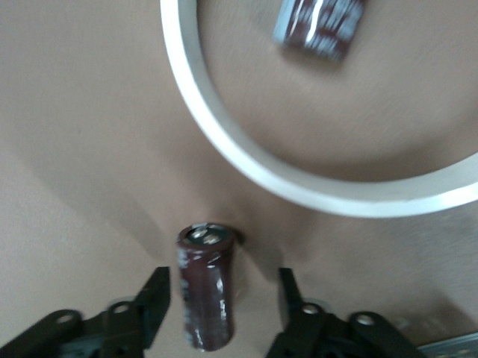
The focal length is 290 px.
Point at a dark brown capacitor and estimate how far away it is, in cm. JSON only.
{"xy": [205, 291], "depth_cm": 14.4}
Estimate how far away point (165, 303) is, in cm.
15.1
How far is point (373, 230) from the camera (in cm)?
14.3
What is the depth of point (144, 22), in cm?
13.4
